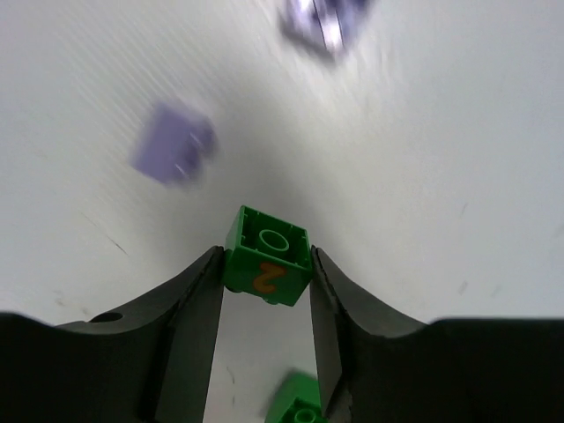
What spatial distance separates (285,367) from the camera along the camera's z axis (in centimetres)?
23.1

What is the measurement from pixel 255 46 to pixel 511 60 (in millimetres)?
126

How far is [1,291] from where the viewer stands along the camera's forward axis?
208 mm

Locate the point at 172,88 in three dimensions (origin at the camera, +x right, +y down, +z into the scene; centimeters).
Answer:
(-5.5, -6.4, 17.0)

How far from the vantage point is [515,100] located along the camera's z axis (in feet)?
0.574

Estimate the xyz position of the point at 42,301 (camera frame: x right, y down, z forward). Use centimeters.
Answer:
(-14.8, 5.3, 21.1)

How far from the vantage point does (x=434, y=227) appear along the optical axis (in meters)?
0.198

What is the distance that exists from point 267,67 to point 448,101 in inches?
3.68

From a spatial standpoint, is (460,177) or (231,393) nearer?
(460,177)

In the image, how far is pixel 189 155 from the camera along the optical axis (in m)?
0.156

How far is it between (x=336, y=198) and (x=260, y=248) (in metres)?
0.073

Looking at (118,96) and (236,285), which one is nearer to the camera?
(236,285)

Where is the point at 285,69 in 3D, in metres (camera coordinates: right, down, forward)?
(0.002, -0.072, 0.168)

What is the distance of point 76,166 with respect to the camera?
182 mm

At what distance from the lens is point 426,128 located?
0.179m

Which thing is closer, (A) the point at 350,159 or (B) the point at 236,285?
(B) the point at 236,285

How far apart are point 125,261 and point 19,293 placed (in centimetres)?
7.1

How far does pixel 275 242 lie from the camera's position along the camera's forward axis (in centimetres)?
14.2

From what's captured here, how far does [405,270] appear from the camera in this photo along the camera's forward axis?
0.682ft

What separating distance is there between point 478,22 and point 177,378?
193 millimetres

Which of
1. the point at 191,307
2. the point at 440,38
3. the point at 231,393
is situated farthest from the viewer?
the point at 231,393

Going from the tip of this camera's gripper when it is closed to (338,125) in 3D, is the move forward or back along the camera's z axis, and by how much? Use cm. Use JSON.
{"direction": "forward", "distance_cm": 2.8}

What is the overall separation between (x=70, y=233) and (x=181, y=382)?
157 millimetres

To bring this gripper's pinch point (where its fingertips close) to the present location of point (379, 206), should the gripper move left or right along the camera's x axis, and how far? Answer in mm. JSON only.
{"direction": "right", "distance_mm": 61}

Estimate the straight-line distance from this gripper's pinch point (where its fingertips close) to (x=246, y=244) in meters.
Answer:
0.012

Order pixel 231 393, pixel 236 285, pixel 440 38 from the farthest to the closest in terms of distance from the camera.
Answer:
1. pixel 231 393
2. pixel 440 38
3. pixel 236 285

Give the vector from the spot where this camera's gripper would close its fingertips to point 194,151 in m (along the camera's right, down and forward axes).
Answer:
(-0.034, -0.047, 0.010)
